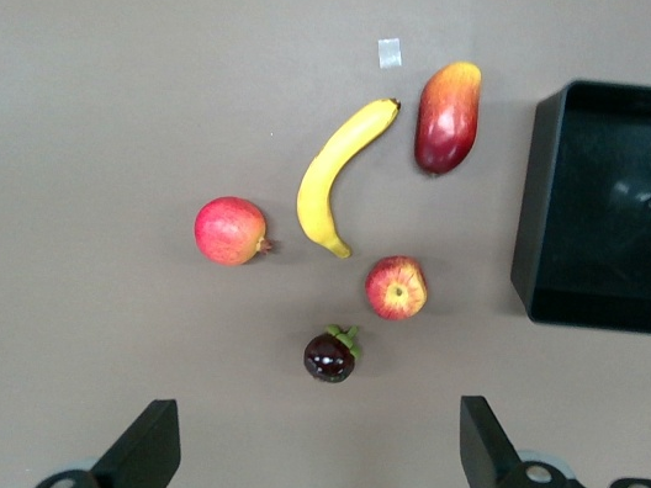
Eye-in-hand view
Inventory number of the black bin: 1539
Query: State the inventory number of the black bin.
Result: 1539
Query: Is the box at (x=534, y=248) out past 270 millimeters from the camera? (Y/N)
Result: Y.
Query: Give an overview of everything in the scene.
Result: Several pieces of fruit, or realistic replicas of them, are spread out on a plain grey surface, with a black bin at the right edge. A small pale piece of tape sits near the top, and two dark gripper fingers reach in from the bottom corners.
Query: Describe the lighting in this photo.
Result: Even and soft, with faint shadows.
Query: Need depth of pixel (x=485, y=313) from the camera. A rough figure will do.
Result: 579 millimeters.
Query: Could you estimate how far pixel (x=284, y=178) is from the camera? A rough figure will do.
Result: 566 millimeters.
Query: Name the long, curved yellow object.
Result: It is a banana.
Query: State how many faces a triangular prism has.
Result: A triangular prism has five faces.
